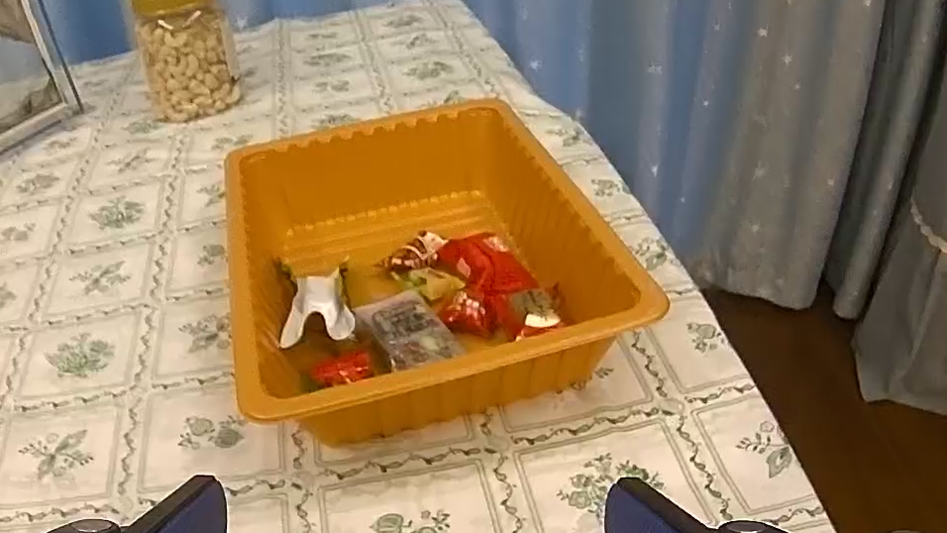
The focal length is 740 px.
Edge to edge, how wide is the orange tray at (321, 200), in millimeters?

209

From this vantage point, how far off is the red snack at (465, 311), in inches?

17.0

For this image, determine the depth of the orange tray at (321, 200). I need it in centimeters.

53.7

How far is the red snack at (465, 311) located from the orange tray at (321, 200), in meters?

0.165

